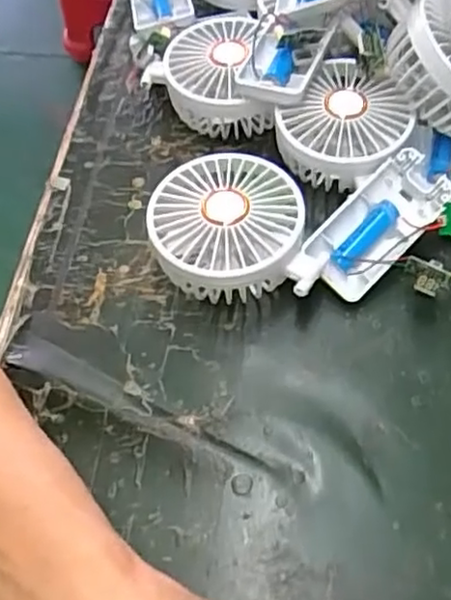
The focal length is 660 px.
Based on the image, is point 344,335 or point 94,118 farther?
point 94,118

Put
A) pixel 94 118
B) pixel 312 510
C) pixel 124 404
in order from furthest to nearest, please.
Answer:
pixel 94 118 > pixel 124 404 > pixel 312 510

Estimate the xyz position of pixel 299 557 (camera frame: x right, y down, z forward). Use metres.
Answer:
(0.035, 0.121, 0.311)

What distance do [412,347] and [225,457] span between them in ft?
0.398

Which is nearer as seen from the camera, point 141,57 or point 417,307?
point 417,307

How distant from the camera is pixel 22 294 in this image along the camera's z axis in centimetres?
40.3

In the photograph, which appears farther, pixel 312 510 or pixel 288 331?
pixel 288 331

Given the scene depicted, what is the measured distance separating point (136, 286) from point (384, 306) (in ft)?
0.486

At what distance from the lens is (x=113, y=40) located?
1.743ft

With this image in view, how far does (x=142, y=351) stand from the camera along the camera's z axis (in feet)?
1.232

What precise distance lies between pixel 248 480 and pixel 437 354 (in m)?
0.127

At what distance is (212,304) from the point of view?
1.272ft

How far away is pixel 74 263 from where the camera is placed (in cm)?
41.5

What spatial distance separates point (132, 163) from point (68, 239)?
0.072m

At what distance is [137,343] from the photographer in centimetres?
37.8

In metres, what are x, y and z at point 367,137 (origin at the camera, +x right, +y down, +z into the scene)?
(0.091, -0.104, 0.413)

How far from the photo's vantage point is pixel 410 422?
1.119 feet

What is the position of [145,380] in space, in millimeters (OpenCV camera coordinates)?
(-43, 44, 366)

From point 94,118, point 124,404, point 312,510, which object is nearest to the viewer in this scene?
point 312,510

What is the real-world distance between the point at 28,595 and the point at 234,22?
0.382 metres

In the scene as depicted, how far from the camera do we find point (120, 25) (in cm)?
55.0

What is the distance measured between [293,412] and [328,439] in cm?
2.4

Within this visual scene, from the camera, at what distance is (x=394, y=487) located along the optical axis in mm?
326
